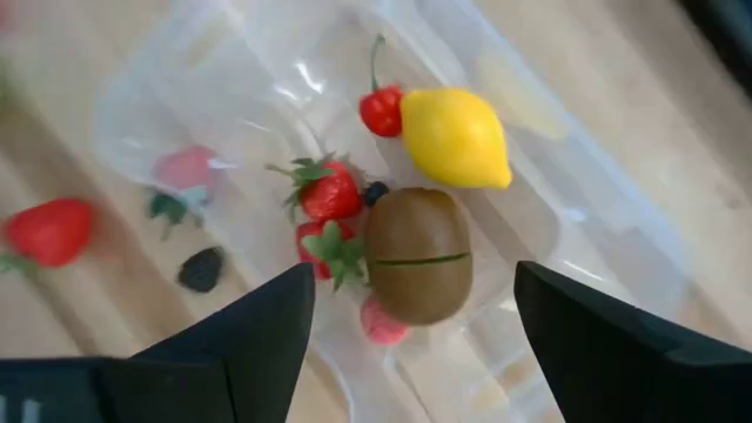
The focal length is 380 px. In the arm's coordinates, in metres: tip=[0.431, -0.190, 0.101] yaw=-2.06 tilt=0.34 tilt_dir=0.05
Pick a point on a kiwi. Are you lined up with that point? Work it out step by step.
Kiwi: pixel (418, 270)
Where the gripper would land: (429, 247)
Error right in the image ≈ -0.004 m
Error up in the image ≈ -0.010 m
Image right, in the arm's axes = (cos(yaw), sin(yaw)) = (cos(-2.06), sin(-2.06)) = (-0.470, -0.883)
Image up, in the arm's axes = (-sin(yaw), cos(yaw)) = (0.883, -0.470)
Move = error right × image right + error up × image up = -0.004 × (-0.470, -0.883) + (-0.010) × (0.883, -0.470) = (-0.007, 0.008) m
New position = tip + move = (0.431, -0.190) + (-0.007, 0.008) = (0.424, -0.182) m
Length of the move = √((-0.007)² + 0.008²) = 0.011 m
Lined up (within 0.02 m)? 0.011 < 0.02, so yes
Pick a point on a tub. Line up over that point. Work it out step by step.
Tub: pixel (564, 223)
Where the gripper would land: (429, 247)
Error right in the image ≈ 0.070 m
Error up in the image ≈ 0.007 m
Image right, in the arm's axes = (cos(yaw), sin(yaw)) = (cos(-2.06), sin(-2.06)) = (-0.470, -0.883)
Image up, in the arm's axes = (-sin(yaw), cos(yaw)) = (0.883, -0.470)
Move = error right × image right + error up × image up = 0.070 × (-0.470, -0.883) + 0.007 × (0.883, -0.470) = (-0.027, -0.065) m
New position = tip + move = (0.431, -0.190) + (-0.027, -0.065) = (0.404, -0.255) m
Length of the move = √((-0.027)² + (-0.065)²) = 0.070 m
Lined up to begin with (within 0.02 m)? 0.070 ≥ 0.02, so no
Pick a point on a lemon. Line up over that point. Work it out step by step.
Lemon: pixel (456, 139)
Where the gripper would land: (429, 247)
Error right in the image ≈ 0.011 m
Error up in the image ≈ 0.048 m
Image right, in the arm's axes = (cos(yaw), sin(yaw)) = (cos(-2.06), sin(-2.06)) = (-0.470, -0.883)
Image up, in the arm's axes = (-sin(yaw), cos(yaw)) = (0.883, -0.470)
Move = error right × image right + error up × image up = 0.011 × (-0.470, -0.883) + 0.048 × (0.883, -0.470) = (0.037, -0.032) m
New position = tip + move = (0.431, -0.190) + (0.037, -0.032) = (0.468, -0.222) m
Length of the move = √(0.037² + (-0.032)²) = 0.049 m
Lined up to begin with (within 0.02 m)? 0.049 ≥ 0.02, so no
